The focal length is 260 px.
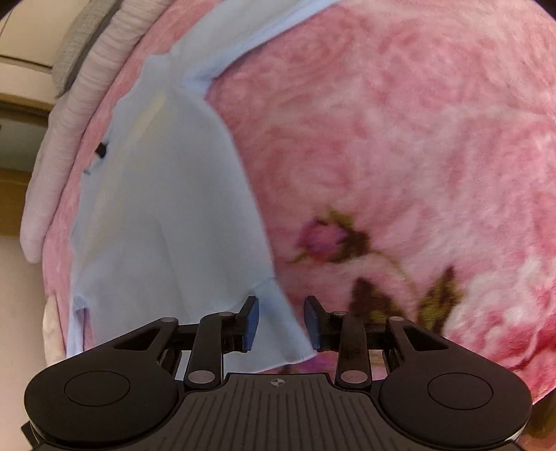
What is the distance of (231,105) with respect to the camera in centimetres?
21.5

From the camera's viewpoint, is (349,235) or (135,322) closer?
(349,235)

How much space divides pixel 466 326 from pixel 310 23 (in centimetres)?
26.6

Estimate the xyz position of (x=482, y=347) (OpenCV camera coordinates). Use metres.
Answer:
(0.117, 0.060, 0.104)

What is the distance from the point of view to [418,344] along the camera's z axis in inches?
2.85

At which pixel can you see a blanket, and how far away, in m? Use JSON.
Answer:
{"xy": [400, 139], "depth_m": 0.133}

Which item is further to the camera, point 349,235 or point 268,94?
point 268,94

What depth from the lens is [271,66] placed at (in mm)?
194

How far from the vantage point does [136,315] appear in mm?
269

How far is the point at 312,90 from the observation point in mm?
169

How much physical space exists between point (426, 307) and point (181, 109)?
292mm

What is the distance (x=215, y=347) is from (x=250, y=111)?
191 millimetres

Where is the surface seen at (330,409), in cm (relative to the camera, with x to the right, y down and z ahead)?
(1.2, 3.6, 4.7)

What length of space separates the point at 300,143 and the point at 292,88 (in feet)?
0.17

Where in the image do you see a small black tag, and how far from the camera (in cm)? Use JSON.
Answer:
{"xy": [101, 150], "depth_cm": 39.1}

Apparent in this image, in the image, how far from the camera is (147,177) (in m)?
0.28

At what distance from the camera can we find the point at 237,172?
0.639 feet

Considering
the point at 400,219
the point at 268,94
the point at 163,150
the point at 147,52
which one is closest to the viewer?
the point at 400,219

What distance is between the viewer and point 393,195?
13.4cm

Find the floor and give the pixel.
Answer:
(21, 330)
